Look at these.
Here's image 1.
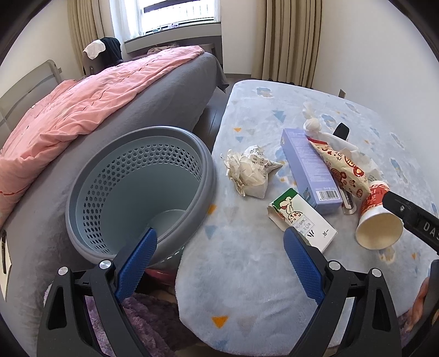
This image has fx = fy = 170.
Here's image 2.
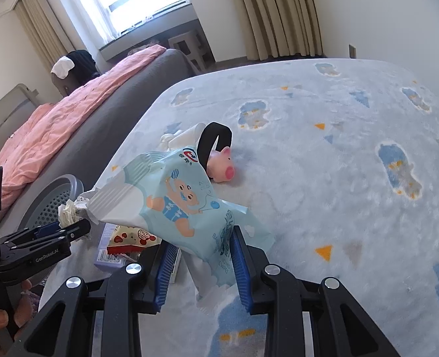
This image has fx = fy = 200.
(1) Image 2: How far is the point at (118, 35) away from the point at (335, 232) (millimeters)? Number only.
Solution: 3187
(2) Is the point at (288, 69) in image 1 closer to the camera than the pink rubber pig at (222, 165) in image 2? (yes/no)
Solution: no
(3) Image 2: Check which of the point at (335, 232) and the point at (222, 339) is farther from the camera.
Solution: point at (335, 232)
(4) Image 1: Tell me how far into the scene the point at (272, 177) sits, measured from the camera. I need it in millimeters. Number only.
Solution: 214
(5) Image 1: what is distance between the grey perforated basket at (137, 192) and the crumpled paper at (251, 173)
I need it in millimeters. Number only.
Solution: 300
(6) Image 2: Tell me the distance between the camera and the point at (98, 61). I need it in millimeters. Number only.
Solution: 1931
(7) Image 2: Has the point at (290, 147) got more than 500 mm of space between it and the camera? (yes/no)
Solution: no
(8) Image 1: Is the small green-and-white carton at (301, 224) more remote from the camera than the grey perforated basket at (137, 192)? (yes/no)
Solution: no
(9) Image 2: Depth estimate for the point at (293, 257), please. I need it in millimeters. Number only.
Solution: 154
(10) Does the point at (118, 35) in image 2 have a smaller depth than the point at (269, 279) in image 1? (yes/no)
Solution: no
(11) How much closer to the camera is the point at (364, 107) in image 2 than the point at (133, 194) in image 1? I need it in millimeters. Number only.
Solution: 125
